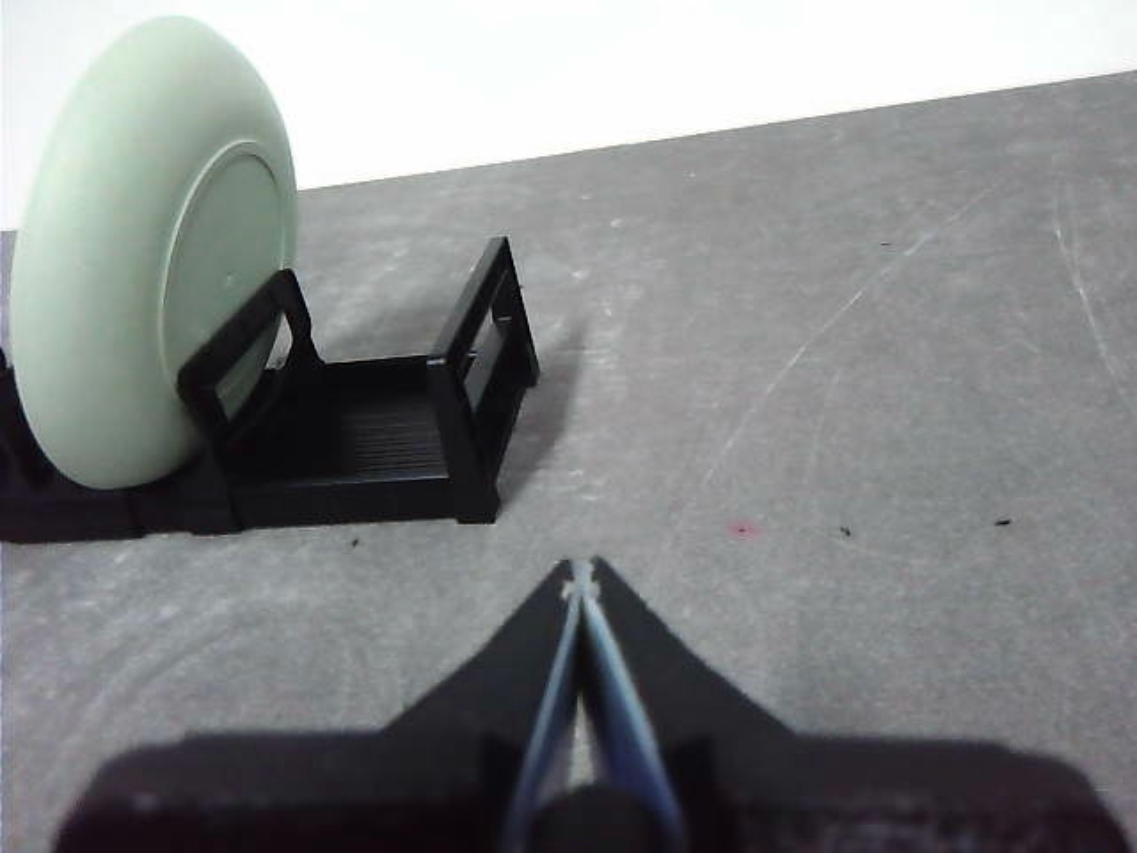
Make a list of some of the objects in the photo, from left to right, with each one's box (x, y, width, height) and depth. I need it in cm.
- black dish rack: [0, 238, 538, 304]; 39.7 cm
- light green plate: [11, 18, 286, 471]; 28.1 cm

